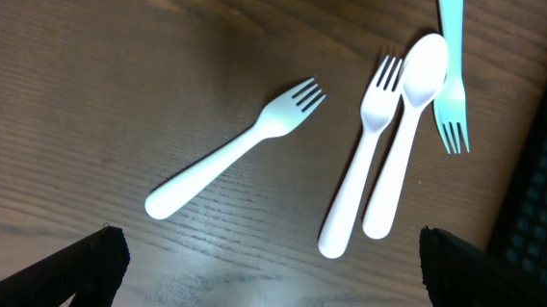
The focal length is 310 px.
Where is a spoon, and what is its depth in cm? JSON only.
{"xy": [425, 67], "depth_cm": 23.1}
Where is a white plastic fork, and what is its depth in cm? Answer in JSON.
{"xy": [288, 110], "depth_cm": 22.8}
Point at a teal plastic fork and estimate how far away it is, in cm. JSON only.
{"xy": [451, 101], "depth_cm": 23.8}
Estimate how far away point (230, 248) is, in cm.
24.5
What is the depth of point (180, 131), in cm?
23.4
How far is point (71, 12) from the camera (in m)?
0.222
